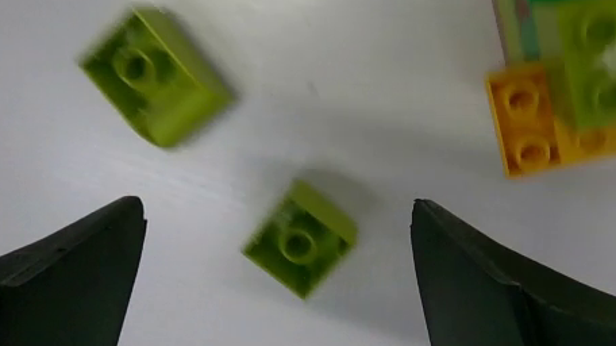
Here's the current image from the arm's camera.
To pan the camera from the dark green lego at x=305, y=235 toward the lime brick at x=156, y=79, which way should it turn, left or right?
left
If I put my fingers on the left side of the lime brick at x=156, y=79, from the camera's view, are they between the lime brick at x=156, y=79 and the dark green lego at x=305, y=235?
no
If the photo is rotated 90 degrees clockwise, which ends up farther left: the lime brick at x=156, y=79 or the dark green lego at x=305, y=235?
the dark green lego
